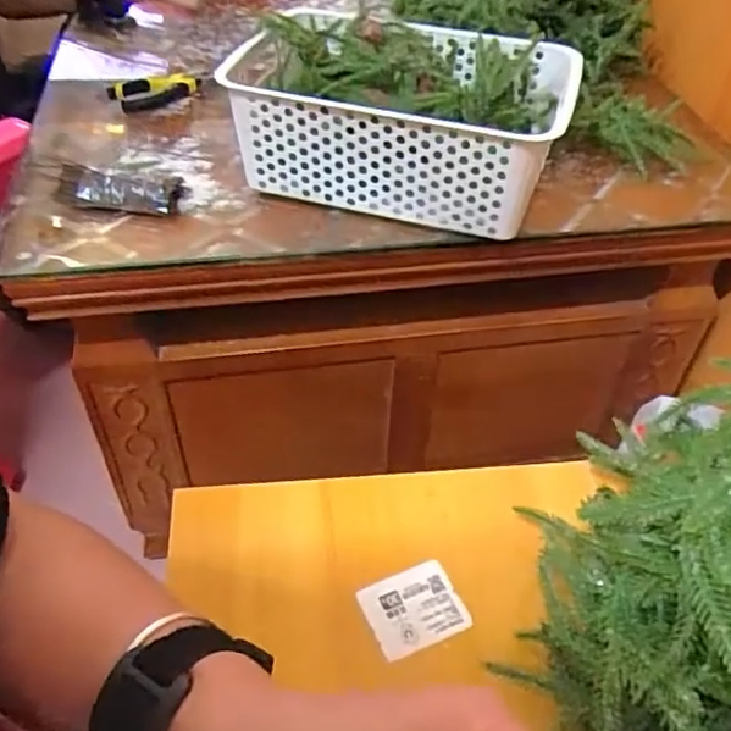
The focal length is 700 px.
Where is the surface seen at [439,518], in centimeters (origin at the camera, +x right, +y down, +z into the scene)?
(5.1, 10.5, 48.2)

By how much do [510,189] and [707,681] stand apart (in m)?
0.421

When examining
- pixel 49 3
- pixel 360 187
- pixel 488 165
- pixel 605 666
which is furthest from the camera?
pixel 49 3

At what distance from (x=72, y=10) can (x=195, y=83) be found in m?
0.342

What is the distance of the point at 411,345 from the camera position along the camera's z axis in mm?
794

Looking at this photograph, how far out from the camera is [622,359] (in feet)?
2.858

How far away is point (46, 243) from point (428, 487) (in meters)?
0.424

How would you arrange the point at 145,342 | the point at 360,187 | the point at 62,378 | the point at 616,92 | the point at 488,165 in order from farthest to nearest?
the point at 62,378
the point at 616,92
the point at 145,342
the point at 360,187
the point at 488,165

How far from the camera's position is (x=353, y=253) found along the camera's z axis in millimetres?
648

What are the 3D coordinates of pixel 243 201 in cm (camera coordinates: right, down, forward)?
(-12.2, -16.4, 70.1)

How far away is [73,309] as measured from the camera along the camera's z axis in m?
0.650

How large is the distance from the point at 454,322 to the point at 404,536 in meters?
0.360

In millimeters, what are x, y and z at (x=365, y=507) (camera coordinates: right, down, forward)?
(0, 98, 485)

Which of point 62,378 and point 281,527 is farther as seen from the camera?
point 62,378

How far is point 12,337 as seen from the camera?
139.9cm

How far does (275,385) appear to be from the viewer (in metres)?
0.793

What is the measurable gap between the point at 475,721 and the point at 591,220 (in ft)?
1.920

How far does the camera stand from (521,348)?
32.58 inches

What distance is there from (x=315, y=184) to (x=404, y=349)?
0.217 metres

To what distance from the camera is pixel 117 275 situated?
0.626 metres

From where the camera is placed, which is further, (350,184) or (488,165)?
(350,184)

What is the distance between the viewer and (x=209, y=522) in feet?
1.581
